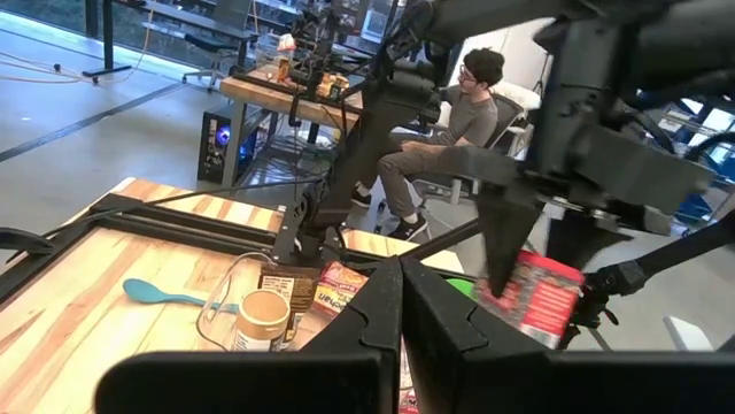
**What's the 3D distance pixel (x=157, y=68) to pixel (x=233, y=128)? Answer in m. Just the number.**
2.89

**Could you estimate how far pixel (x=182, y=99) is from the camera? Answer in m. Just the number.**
3.78

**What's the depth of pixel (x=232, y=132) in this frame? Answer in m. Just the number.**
1.88

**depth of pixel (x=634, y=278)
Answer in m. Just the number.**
0.70

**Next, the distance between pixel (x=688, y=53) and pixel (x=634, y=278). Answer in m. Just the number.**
0.63

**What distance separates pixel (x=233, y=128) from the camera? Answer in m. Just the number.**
1.87

